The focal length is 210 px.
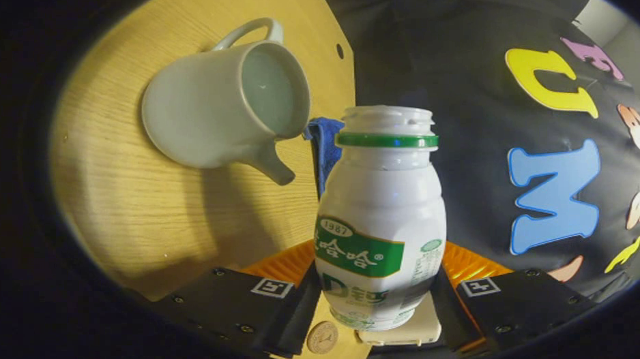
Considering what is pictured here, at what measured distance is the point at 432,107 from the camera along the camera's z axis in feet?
1.387

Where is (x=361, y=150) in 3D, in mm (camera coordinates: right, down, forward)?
(15, -12, 76)

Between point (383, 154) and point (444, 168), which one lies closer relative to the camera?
point (383, 154)

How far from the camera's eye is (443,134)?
16.06 inches

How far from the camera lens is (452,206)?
390 mm

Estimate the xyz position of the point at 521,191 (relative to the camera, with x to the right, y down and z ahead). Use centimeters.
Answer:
(47.8, 4.2, 31.0)

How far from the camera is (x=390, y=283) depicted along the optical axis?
77 mm

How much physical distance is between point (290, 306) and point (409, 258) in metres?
0.056

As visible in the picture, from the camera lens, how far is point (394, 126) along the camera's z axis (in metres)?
0.071

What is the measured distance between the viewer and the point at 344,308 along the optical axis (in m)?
0.097

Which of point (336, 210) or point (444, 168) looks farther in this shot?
point (444, 168)

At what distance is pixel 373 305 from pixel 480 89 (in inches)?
23.03

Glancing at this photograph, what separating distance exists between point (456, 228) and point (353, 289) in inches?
16.57

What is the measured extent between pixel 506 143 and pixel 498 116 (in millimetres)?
85

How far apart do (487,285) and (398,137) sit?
3.35 inches

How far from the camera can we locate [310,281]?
3.78 inches

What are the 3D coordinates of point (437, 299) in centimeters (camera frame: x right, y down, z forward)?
(5.9, 7.8, 8.0)

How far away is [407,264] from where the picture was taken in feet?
0.245

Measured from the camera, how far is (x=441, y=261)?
0.092 metres

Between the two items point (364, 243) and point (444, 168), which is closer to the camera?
point (364, 243)
